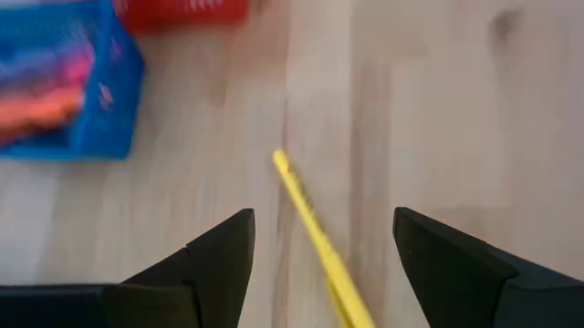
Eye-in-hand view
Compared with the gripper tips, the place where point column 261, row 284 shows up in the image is lower.
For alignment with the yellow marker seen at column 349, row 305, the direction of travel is right.
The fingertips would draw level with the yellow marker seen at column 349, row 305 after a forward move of 1.7 inches.
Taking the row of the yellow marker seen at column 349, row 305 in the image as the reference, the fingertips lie above it.
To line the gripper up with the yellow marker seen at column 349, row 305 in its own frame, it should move 0.9 inches right and 3.4 inches down.
